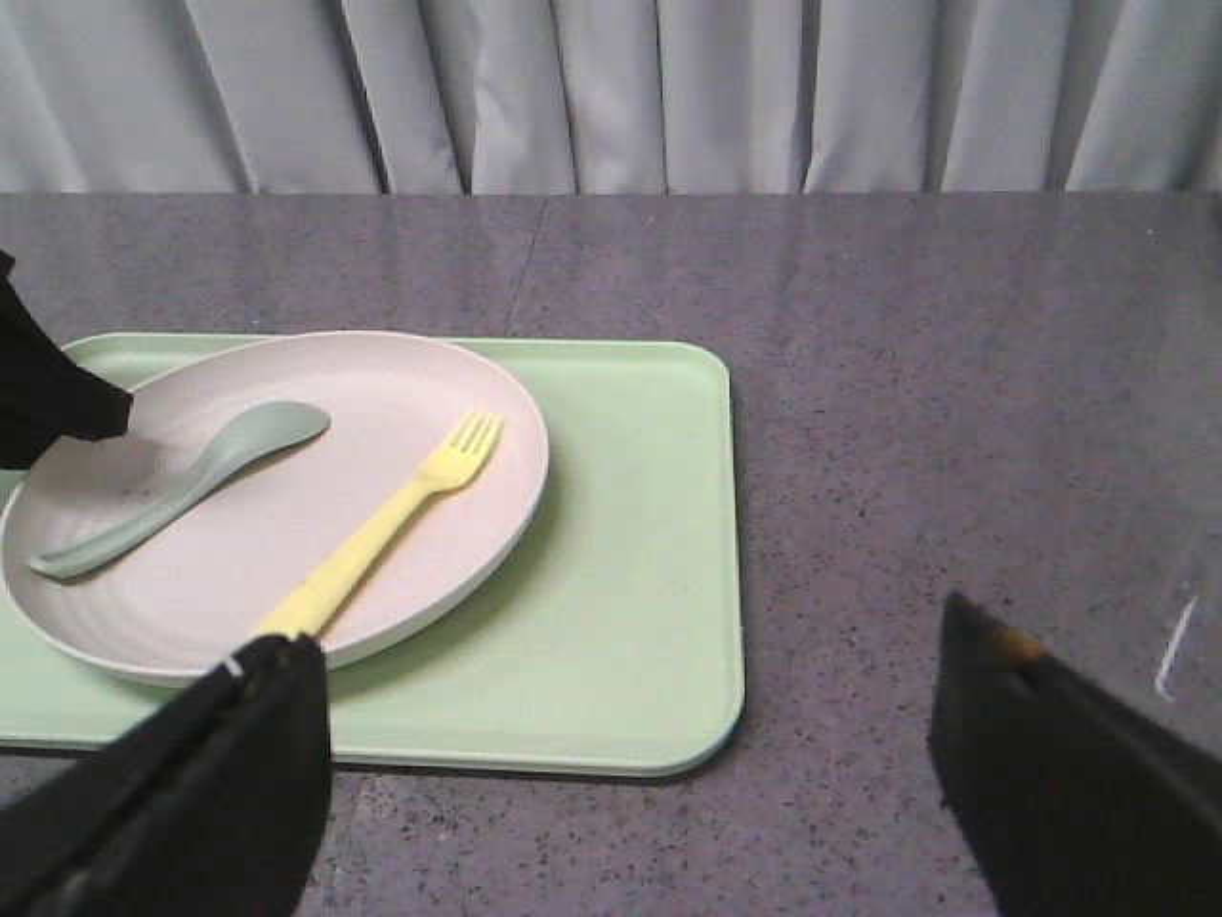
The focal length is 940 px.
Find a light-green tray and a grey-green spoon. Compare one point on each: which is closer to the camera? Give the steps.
Light-green tray: at (592, 660), depth ≈ 35.4 cm
Grey-green spoon: at (270, 428), depth ≈ 44.9 cm
Comparison: 35.4 < 44.9
Answer: light-green tray
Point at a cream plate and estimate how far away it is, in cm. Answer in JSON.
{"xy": [163, 612], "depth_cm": 37.7}
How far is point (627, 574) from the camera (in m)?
0.388
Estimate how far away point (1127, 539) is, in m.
0.400
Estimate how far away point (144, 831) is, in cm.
7.7
